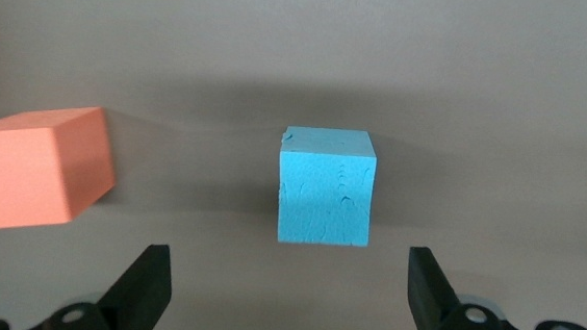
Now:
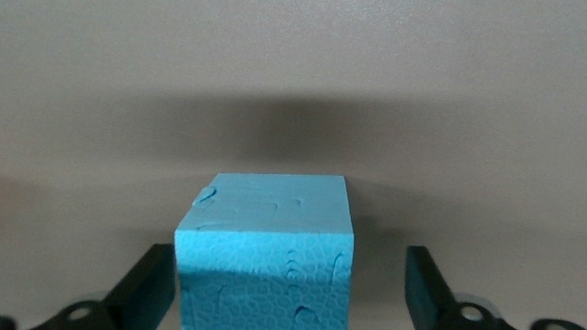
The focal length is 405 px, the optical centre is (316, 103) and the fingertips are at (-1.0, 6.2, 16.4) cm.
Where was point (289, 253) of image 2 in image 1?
[341, 166]
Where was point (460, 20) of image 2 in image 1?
[446, 37]
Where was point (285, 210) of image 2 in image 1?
[336, 146]
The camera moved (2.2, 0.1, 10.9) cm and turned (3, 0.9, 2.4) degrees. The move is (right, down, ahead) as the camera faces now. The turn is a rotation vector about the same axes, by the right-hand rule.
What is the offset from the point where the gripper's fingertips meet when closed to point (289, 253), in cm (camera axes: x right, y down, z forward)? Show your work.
In image 1: (341, 166)
Lens distortion: small
With the camera's turn undone = (341, 166) rotated by (-3, -0.9, -2.4) degrees = (338, 187)
Disparity in y = 187 − 253 = -66 px
Pixels from centre = 187 − 103 = 84 px
Depth = (focal length × move down − pixels from centre × move ahead) / disparity = (405 × 0.1 − 84 × 10.9) / (-66) = (40.5 − 915.6) / (-66) = -875.1 / (-66) = 13.3 cm
Right of the camera = (x − centre x) × depth / focal length = (289 − 316) × 13.3 / 405 = -0.9 cm
Down from the camera = (y − centre y) × depth / focal length = (253 − 103) × 13.3 / 405 = 4.9 cm
From the fingertips = (right, down, depth) − fingertips = (-0.9, 4.9, 13.3) − (-1.0, 6.2, 16.4) = (0.1, -1.3, -3.1) cm
Between the fingers? maybe
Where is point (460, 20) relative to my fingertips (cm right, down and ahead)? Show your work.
In image 1: (446, 37)
Lens distortion: small
With the camera's turn undone = (446, 37) rotated by (-3, -0.9, -2.4) degrees = (436, 54)
Disparity in y = 54 − 20 = 34 px
Pixels from centre = 54 − 103 = -49 px
Depth = (focal length × move down − pixels from centre × move ahead) / disparity = (405 × 0.1 − (-49) × 10.9) / 34 = (40.5 − (-534.1)) / 34 = 574.6 / 34 = 16.9 cm
Right of the camera = (x − centre x) × depth / focal length = (460 − 316) × 16.9 / 405 = 6.0 cm
Down from the camera = (y − centre y) × depth / focal length = (20 − 103) × 16.9 / 405 = -3.5 cm
From the fingertips = (right, down, depth) − fingertips = (6.0, -3.5, 16.9) − (-1.0, 6.2, 16.4) = (7.0, -9.7, 0.5) cm
Between the fingers? no
